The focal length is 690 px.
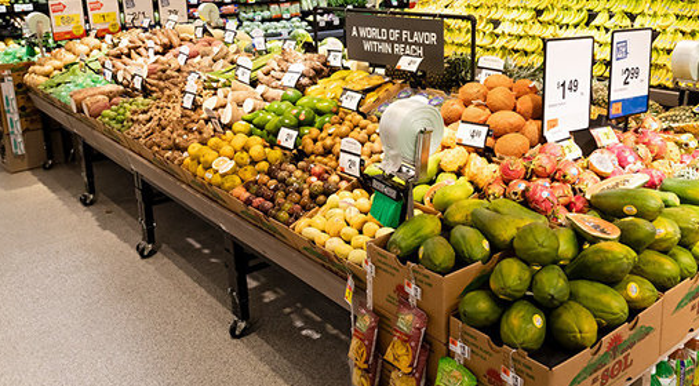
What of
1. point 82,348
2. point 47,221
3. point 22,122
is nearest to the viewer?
point 82,348

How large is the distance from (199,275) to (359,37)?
72.6 inches

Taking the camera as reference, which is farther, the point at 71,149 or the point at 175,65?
the point at 71,149

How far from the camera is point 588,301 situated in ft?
6.22

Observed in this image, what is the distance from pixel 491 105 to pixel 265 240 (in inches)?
48.4

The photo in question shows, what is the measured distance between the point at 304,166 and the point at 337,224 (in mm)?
788

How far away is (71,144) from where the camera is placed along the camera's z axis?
7.18 meters

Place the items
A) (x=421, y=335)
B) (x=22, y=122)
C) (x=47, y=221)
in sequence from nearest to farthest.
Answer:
(x=421, y=335)
(x=47, y=221)
(x=22, y=122)

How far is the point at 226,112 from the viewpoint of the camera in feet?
13.9

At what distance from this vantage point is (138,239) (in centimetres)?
520

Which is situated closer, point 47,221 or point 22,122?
point 47,221

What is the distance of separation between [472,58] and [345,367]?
5.59 ft

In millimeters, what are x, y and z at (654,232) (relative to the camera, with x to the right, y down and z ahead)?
(926, 119, 2022)

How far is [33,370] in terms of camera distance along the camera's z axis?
3.57m

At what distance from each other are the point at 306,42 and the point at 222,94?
5.02 ft

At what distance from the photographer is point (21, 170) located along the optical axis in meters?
7.04

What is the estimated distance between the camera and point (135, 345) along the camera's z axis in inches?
147

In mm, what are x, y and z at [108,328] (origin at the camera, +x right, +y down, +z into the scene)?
(-1335, 755, 3920)

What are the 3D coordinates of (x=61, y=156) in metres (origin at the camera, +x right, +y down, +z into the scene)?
(-2.94, -0.37, 7.28)

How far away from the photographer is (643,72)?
10.1ft

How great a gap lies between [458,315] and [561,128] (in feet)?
3.65

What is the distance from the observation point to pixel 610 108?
9.82 feet

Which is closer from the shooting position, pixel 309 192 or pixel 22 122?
pixel 309 192
